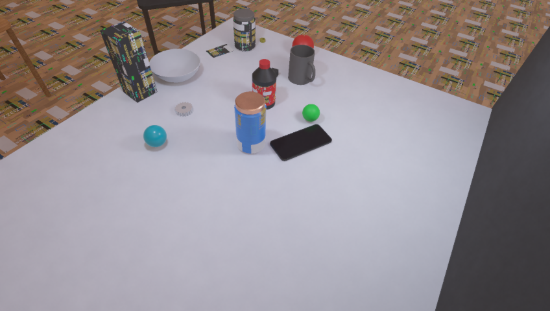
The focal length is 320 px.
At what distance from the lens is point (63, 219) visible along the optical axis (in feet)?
2.27

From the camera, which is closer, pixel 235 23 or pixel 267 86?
pixel 267 86

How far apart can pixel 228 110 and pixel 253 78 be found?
124mm

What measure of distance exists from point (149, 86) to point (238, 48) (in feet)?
1.17

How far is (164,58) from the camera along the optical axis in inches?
41.54

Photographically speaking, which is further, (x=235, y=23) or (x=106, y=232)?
(x=235, y=23)

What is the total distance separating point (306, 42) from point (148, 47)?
5.501 ft

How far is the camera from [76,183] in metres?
0.76

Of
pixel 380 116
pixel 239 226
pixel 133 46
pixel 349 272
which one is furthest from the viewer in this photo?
pixel 380 116

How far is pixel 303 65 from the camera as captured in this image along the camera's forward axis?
987 millimetres

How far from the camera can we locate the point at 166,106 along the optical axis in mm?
947

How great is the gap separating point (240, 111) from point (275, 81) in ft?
0.69

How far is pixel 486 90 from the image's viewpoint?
7.148ft

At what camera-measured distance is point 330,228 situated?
705mm

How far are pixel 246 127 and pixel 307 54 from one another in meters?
0.41

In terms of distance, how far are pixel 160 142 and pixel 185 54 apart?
1.288ft

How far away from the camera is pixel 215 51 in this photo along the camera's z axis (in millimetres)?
1149

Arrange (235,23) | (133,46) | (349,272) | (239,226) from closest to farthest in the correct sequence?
(349,272) < (239,226) < (133,46) < (235,23)

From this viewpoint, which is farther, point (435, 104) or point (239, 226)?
point (435, 104)

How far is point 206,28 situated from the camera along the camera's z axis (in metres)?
2.58

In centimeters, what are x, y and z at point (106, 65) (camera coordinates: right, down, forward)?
(-114.0, -60.6, 219.1)

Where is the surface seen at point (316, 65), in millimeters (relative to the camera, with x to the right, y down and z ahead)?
(144, -312, 1119)

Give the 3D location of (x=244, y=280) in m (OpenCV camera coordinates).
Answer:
(-0.058, 0.240, 0.624)
